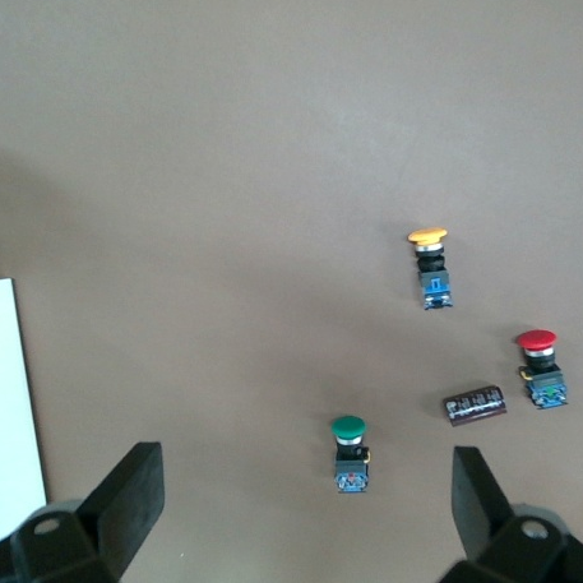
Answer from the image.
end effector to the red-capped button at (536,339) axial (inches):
14
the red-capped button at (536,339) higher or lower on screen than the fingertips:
higher
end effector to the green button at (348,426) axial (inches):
14
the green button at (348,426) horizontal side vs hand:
right
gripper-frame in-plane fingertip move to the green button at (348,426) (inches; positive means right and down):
[1, 6]
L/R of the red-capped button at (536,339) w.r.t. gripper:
right
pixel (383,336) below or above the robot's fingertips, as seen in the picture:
above
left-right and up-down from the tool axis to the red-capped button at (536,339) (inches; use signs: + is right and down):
[8, 2]
